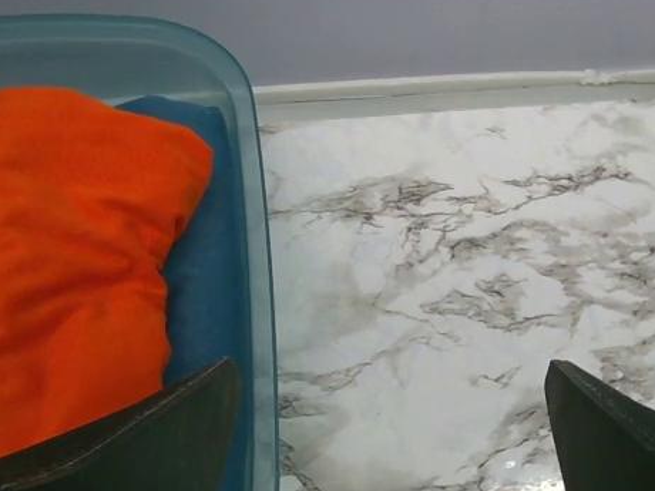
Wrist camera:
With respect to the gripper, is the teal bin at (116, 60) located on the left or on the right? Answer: I'm going with left.
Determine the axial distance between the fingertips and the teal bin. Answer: Roughly 26.5 centimetres.
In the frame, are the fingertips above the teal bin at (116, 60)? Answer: No.
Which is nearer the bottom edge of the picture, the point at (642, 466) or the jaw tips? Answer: The point at (642, 466) is nearer the bottom of the picture than the jaw tips.
